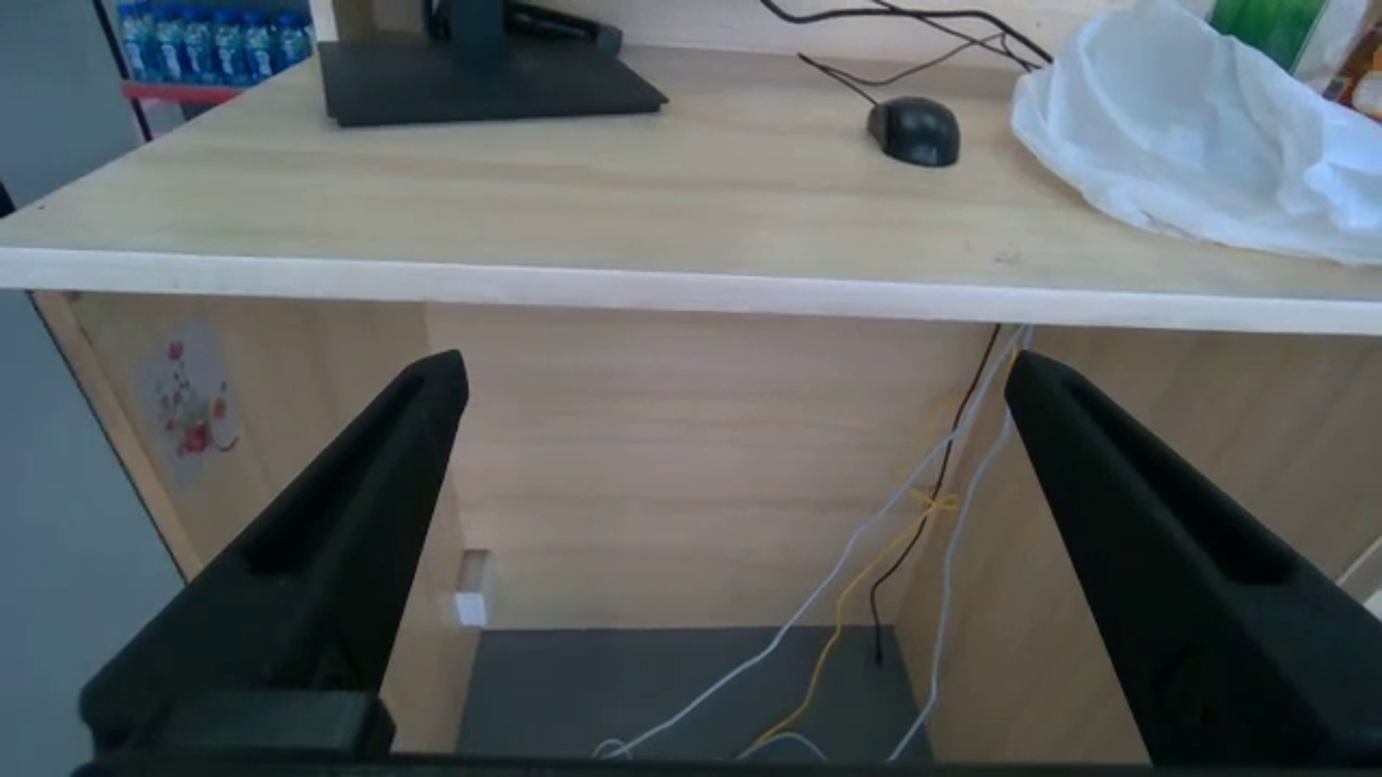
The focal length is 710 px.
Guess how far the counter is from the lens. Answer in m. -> 0.38 meters
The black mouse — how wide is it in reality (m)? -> 0.06 meters
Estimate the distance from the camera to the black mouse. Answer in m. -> 0.46 meters
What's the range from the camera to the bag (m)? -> 0.36 meters
